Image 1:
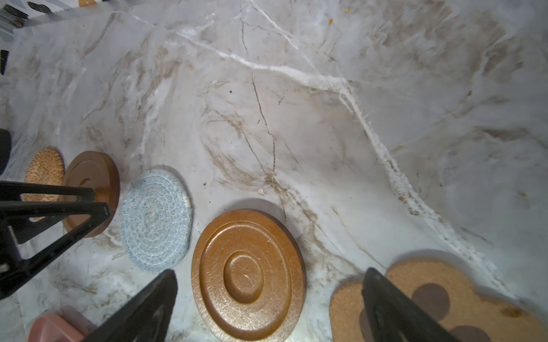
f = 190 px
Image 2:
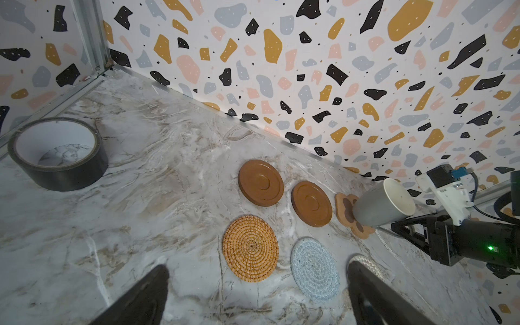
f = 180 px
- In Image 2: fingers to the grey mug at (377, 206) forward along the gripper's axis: 25 centimeters
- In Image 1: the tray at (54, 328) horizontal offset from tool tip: left: 29 centimeters
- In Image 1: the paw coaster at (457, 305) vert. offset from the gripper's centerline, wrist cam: down: 4 centimeters
